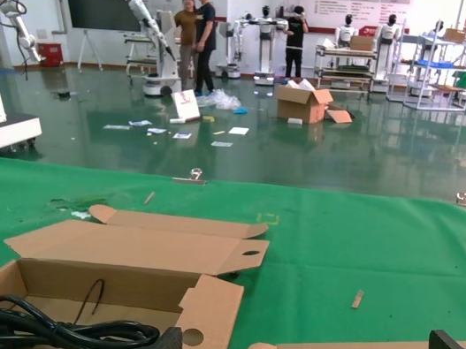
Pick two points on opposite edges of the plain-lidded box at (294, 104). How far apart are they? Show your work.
Actual span ~ 55.5 cm
Opposite edges: (277, 103), (324, 107)
Apparent span = sqrt((324 - 277)**2 + (107 - 103)**2) = 47 px
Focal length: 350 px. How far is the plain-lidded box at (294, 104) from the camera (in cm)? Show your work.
Depth = focal length * actual span / apparent span = 350 * 55.5 / 47 = 413.3 cm
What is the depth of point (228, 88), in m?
5.290
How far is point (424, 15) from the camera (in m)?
5.164
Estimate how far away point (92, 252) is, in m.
0.433
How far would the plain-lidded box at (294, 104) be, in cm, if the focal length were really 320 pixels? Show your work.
Depth = focal length * actual span / apparent span = 320 * 55.5 / 47 = 377.9 cm
